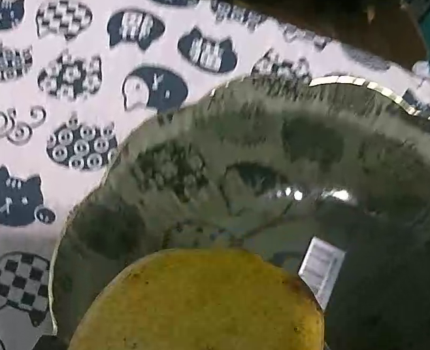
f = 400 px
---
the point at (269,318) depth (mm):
87
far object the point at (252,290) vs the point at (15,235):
point at (15,235)
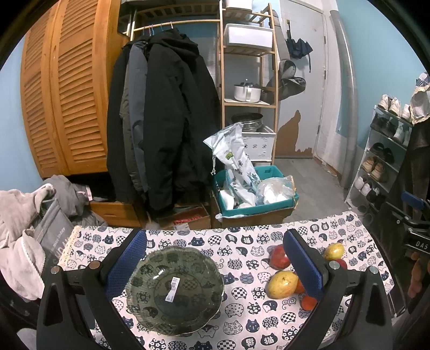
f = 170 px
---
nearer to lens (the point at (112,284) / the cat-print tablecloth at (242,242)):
point at (112,284)
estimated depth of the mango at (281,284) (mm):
303
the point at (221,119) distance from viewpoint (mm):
784
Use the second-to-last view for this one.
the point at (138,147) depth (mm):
218
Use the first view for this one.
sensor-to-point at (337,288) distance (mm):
196
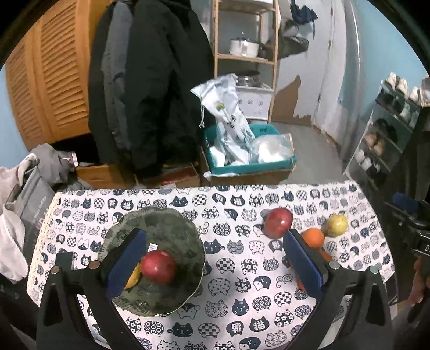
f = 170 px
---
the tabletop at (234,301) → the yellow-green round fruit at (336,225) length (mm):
311
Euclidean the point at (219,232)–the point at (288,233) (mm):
266
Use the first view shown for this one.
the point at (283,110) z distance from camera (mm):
242
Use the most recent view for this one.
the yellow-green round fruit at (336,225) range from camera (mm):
329
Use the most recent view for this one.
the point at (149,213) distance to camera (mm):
392
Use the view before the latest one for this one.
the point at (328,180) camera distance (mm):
1420
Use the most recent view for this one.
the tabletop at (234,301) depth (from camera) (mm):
242
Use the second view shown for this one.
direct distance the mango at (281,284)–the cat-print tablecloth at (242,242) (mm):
182
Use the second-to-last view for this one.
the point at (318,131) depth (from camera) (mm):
1638
